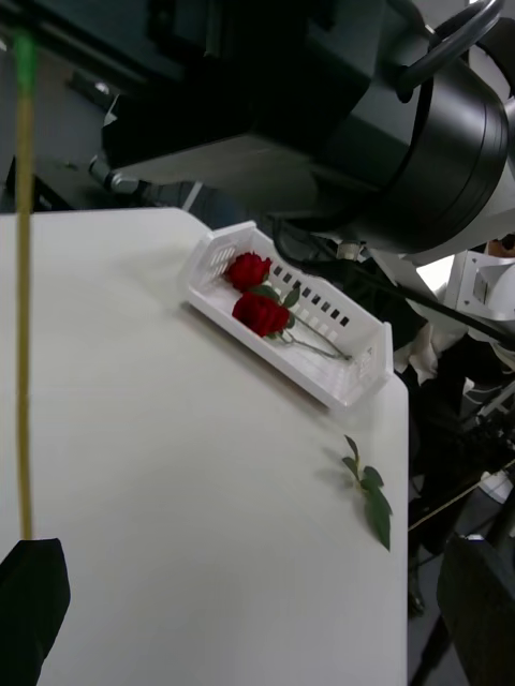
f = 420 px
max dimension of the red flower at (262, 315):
8.8 cm
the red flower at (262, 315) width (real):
5.9 cm
